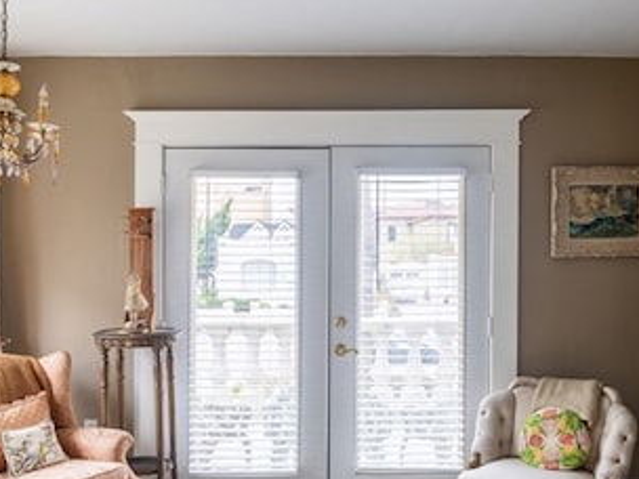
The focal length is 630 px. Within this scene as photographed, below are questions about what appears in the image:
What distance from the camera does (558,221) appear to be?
3741 millimetres

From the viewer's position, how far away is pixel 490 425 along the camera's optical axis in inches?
133

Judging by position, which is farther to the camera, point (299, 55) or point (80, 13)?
point (299, 55)

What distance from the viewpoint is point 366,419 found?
12.2ft

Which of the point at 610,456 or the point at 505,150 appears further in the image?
the point at 505,150

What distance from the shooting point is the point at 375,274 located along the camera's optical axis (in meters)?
3.71

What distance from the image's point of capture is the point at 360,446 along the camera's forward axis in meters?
3.72

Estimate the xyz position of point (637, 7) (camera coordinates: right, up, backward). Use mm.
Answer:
(1518, 1106, -3023)

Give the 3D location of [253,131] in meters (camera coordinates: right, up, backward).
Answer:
(-0.39, 0.63, -3.71)

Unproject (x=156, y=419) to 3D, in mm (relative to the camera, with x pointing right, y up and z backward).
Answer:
(-897, -991, -3495)

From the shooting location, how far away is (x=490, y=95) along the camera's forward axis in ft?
12.4

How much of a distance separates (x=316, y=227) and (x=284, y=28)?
1119 millimetres

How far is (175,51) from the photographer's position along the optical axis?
3.71m

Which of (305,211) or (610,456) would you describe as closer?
(610,456)

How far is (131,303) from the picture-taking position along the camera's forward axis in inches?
137

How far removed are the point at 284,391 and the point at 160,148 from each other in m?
1.60

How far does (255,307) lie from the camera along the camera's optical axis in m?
3.71

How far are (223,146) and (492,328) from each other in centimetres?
191

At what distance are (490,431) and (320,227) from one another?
1.46 m

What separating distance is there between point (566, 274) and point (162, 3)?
2684 millimetres

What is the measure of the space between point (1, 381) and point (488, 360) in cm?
266
